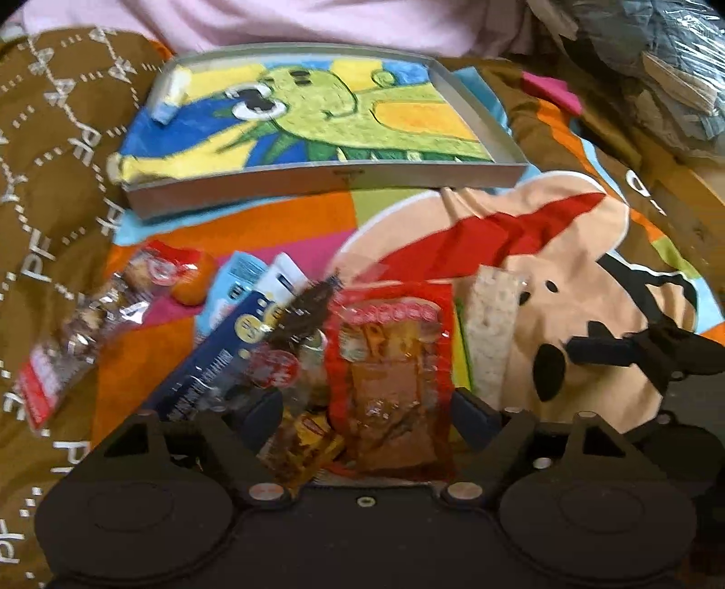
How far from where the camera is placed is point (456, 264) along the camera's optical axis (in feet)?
0.894

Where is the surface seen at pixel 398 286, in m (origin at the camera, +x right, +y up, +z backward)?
(0.020, 0.017, -0.215)

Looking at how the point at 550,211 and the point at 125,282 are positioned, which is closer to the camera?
the point at 125,282

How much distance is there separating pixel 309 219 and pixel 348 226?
0.099 ft

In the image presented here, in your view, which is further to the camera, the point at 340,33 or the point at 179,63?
the point at 340,33

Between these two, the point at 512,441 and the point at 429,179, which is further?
the point at 429,179

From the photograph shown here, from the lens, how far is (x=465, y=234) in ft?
0.903

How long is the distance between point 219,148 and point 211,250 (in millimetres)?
108

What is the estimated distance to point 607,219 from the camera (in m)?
0.268

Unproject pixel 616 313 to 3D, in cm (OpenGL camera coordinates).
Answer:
(20.8, -0.1, -22.6)

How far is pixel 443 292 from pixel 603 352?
0.389 ft

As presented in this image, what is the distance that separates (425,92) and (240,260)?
1.087ft

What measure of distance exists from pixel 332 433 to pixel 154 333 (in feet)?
0.422

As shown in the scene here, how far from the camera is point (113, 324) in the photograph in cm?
14.7

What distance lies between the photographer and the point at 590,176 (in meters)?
0.292

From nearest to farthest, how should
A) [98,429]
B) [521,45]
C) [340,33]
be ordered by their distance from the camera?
[98,429] → [340,33] → [521,45]

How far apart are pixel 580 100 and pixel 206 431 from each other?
0.537 meters

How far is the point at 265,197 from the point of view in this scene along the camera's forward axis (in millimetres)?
236

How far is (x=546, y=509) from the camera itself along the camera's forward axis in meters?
0.049

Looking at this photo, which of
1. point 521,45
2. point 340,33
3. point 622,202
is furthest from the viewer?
point 521,45

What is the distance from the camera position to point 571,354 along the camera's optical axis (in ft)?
0.670

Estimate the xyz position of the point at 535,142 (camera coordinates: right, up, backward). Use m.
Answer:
(0.196, 0.198, -0.323)

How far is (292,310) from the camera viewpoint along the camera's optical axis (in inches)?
7.67
